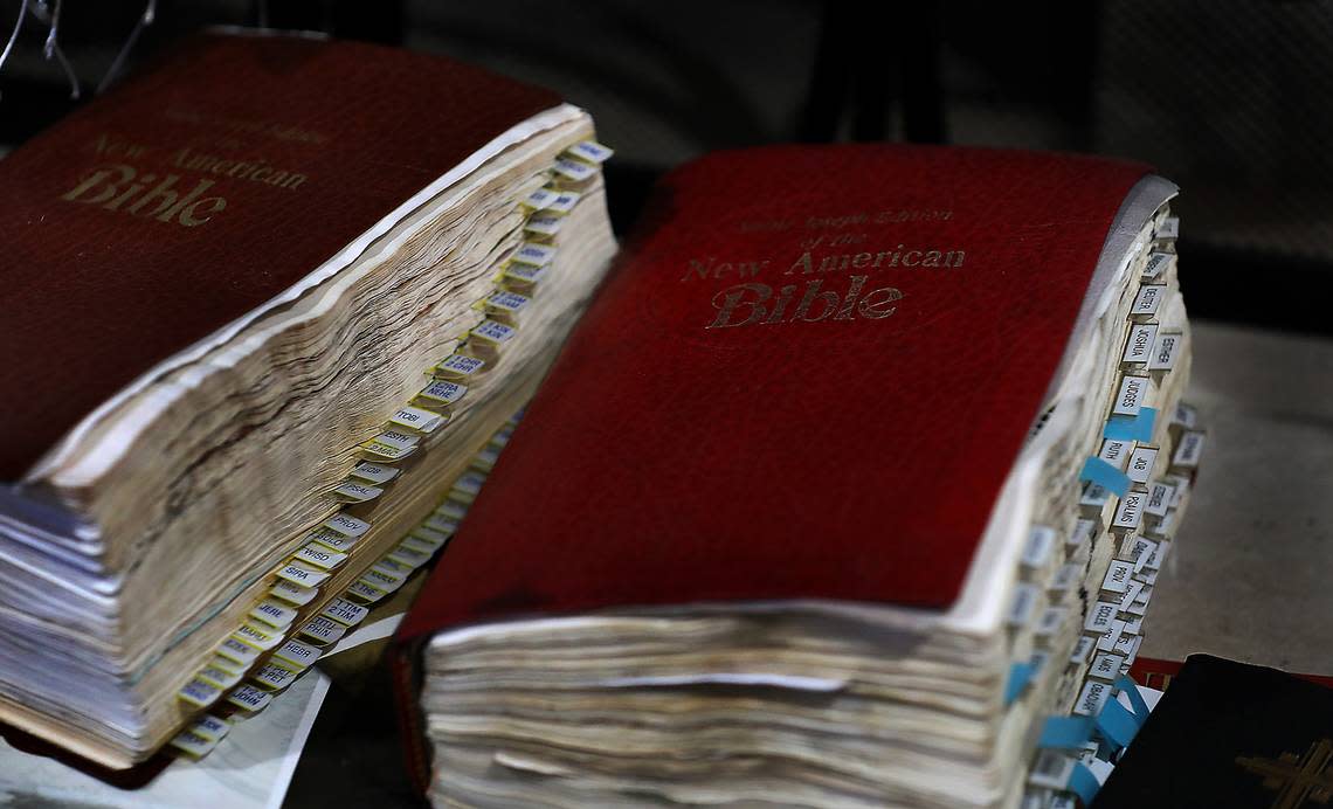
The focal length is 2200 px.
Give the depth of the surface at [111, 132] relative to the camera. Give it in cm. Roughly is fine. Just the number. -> 67
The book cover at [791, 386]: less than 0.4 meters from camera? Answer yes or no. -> No.
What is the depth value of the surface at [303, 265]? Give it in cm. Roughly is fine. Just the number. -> 60
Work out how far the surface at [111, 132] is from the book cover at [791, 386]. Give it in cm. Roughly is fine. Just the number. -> 23
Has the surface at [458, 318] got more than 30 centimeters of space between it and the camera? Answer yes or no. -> Yes.
